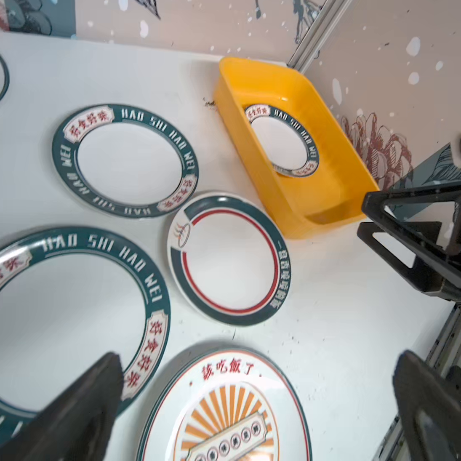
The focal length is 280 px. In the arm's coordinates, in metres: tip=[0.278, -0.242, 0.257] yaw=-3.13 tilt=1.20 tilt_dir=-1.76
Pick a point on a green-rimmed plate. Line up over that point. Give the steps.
Green-rimmed plate: pixel (125, 160)
Where the gripper would land: (129, 422)
Offset right in the image ≈ -0.080 m
Offset up in the image ≈ 0.270 m
Image right, in the arm's axes = (cos(yaw), sin(yaw)) = (cos(-3.13), sin(-3.13)) = (-1.000, -0.012)
Image up, in the arm's axes = (-sin(yaw), cos(yaw)) = (0.012, -1.000)
Move = offset right × image right + offset up × image up = -0.080 × (-1.000, -0.012) + 0.270 × (0.012, -1.000) = (0.083, -0.269) m
Target = tip + move = (0.278, -0.242) + (0.083, -0.269) = (0.361, -0.511) m
Length of the move = √(0.083² + (-0.269)²) = 0.282 m
Lined up before moving (within 0.02 m)? 0.282 ≥ 0.02, so no
